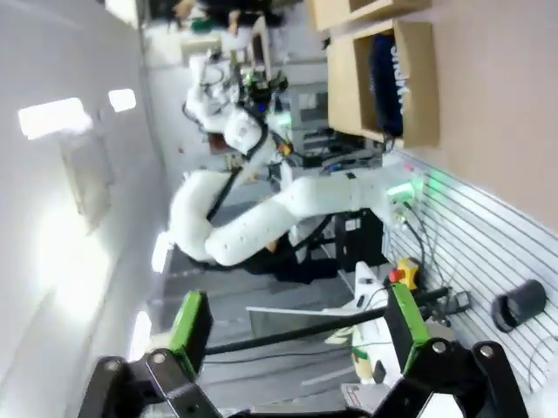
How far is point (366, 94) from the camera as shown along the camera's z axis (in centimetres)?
67.7

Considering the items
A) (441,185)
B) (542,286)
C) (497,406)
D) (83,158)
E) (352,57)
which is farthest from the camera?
(83,158)

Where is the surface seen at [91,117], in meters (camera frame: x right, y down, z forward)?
(-1.958, -1.023, 2.803)

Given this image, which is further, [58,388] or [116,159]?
[116,159]

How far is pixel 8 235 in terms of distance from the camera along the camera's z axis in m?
1.420

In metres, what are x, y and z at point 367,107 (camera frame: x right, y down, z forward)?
(0.206, -0.252, 0.689)

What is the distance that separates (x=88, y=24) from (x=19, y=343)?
130.56 inches

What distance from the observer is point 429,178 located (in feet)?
2.656

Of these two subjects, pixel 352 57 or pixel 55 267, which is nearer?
pixel 352 57

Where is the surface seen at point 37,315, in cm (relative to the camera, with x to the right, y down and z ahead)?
(-154.8, 63.9, 154.1)

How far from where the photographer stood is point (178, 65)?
502.2 centimetres

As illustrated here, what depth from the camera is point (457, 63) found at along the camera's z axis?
0.440 m

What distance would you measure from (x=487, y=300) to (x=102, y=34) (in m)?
4.471

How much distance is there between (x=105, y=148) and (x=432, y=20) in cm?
348.7

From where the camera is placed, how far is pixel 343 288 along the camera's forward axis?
3.840 metres

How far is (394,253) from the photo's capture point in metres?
1.112

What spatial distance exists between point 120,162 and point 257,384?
3.027 m

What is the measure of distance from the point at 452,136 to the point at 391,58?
0.649ft

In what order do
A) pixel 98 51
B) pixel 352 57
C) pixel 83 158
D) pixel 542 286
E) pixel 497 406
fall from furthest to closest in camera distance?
1. pixel 98 51
2. pixel 83 158
3. pixel 352 57
4. pixel 542 286
5. pixel 497 406

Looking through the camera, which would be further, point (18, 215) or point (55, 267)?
point (55, 267)

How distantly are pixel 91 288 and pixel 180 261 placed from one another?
2.381 meters

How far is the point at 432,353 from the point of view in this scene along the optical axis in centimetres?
8.9

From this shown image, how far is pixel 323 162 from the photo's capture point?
2612 mm
